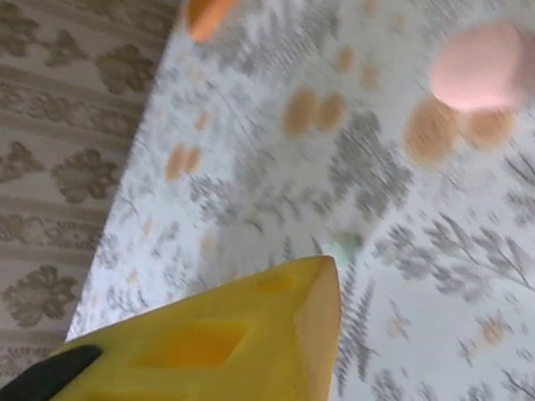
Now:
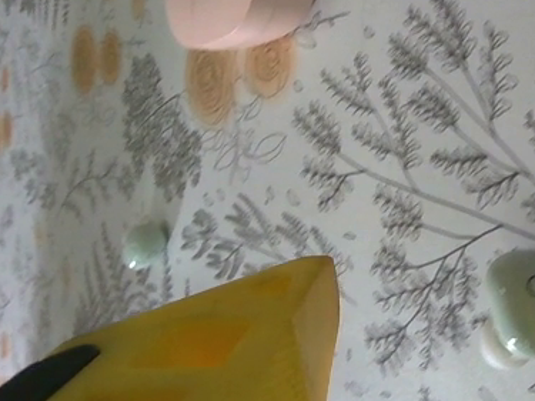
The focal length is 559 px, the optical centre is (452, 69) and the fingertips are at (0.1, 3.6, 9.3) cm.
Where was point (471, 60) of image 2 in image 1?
out of view
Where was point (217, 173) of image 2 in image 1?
[423, 200]
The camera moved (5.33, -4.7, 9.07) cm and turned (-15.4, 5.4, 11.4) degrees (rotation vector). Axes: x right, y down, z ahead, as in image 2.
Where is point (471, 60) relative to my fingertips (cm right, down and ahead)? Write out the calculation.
In image 1: out of view, so can't triangulate
Depth ≈ 13.7 cm
Right of the camera = (x - centre x) * depth / focal length = (471 - 452) * 13.7 / 559 = 0.5 cm
Down from the camera = (y - centre y) * depth / focal length = (60 - 69) * 13.7 / 559 = -0.2 cm
From the fingertips = (right, down, depth) - fingertips = (0.5, -0.2, 13.7) - (0.1, 3.6, 9.3) = (0.4, -3.8, 4.4) cm
Between the fingers? no
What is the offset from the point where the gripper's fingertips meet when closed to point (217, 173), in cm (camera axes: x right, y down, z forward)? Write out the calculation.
In image 1: (423, 200)
Lens distortion: small
Corrected for the turn = (423, 200) rotated by (15.4, -5.4, -11.4) degrees = (383, 57)
Disparity in x = 383 - 217 = 166 px
Pixels from centre = 383 - 452 = -69 px
Depth = (focal length * move right - pixels from centre * move ahead) / disparity = (559 * 5.33 - (-69) * 9.07) / 166 = (2979.47 - (-625.83)) / 166 = 3605.3 / 166 = 21.7 cm
Right of the camera = (x - centre x) * depth / focal length = (217 - 452) * 21.7 / 559 = -9.1 cm
Down from the camera = (y - centre y) * depth / focal length = (173 - 69) * 21.7 / 559 = 4.0 cm
From the fingertips = (right, down, depth) - fingertips = (-9.1, 4.0, 21.7) - (0.1, 3.6, 9.3) = (-9.2, 0.4, 12.4) cm
Between the fingers? no
